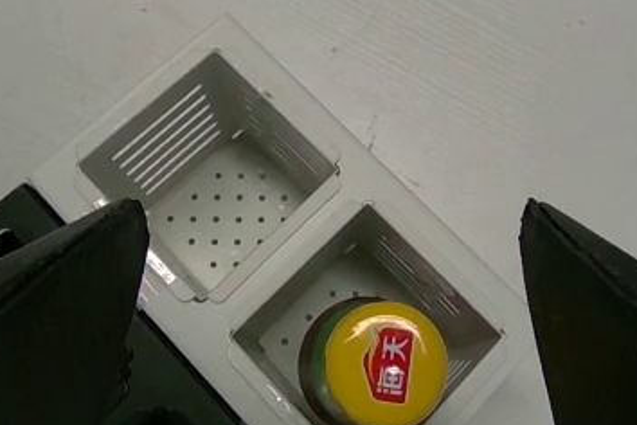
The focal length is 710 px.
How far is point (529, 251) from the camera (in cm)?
14.5
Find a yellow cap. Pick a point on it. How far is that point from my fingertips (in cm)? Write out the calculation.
Where the fingertips would meet: pixel (332, 218), depth ~ 14.9 cm
Yellow cap: pixel (387, 364), depth ~ 18.4 cm
Forward = object depth - fingertip depth = 18.4 - 14.9 = 3.5 cm
Right of the fingertips ~ 1.3 cm
Down from the fingertips ~ 4.2 cm
Straight-line distance = sqrt(forward**2 + right**2 + down**2) = sqrt(3.5**2 + 1.3**2 + 4.2**2) = 5.6 cm
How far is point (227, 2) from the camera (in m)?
0.452
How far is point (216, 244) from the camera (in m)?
0.380
